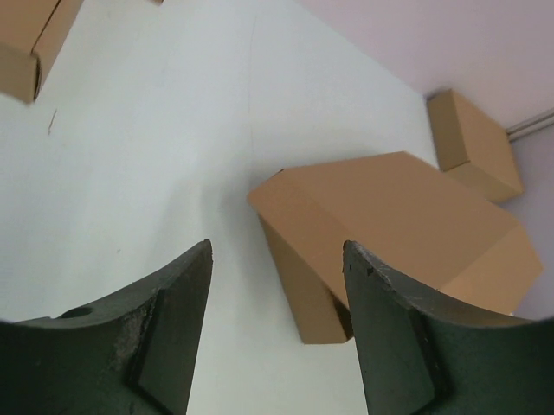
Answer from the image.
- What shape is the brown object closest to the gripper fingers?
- It is an angular, box-like shape with flat faces and straight edges.
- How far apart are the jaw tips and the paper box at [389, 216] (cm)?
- 22.6 cm
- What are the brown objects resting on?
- They are resting on a smooth, pale white surface.
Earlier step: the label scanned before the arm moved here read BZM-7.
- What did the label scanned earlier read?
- The label scanned earlier read BZM-7.
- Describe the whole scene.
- Several plain brown, box-like objects are spread out on a pale surface. Two dark gripper fingers reach in from the bottom of the view, with one of the brown objects close to them. A pinkish-grey area is visible at the upper right.
